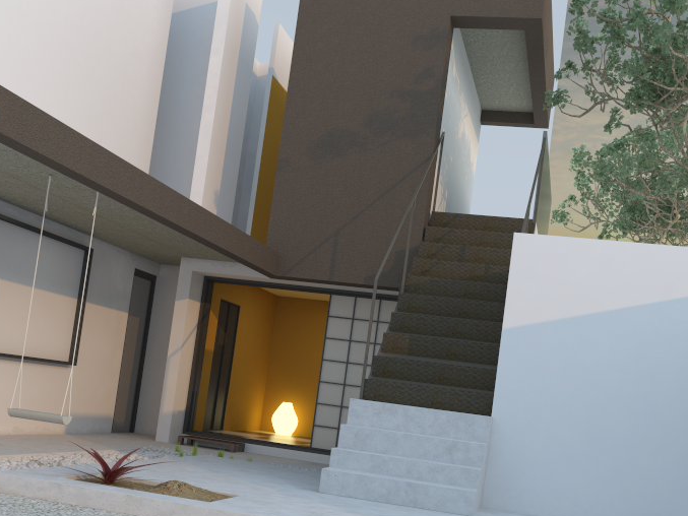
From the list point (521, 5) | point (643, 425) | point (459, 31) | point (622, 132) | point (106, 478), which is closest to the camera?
point (106, 478)

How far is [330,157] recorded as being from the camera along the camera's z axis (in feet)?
33.3

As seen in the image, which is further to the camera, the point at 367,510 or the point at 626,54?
the point at 626,54

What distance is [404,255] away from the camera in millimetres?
9744

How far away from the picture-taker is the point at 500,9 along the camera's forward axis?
998cm

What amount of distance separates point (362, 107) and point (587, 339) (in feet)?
13.9

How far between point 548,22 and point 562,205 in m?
5.70

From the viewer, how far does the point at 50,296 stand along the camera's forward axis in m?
9.27

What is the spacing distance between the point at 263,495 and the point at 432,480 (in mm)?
1356

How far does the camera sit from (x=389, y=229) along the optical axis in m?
9.83

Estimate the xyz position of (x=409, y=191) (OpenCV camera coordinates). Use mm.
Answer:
(708, -714, 9863)

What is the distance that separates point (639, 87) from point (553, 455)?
4.85 m

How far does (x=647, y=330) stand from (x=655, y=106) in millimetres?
3237

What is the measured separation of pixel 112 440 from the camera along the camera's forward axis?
31.8 feet

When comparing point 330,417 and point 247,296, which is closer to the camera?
point 330,417

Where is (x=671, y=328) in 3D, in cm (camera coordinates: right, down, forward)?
(255, 55, 692)

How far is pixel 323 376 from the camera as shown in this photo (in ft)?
34.5

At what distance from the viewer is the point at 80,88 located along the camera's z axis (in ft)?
31.6

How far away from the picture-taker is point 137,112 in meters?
10.8

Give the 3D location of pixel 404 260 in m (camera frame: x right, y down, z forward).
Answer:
(0.61, 0.03, 8.94)

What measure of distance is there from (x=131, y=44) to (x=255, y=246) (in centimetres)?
300

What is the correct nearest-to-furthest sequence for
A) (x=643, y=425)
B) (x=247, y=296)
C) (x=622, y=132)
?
(x=643, y=425), (x=247, y=296), (x=622, y=132)

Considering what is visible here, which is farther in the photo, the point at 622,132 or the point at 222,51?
the point at 622,132
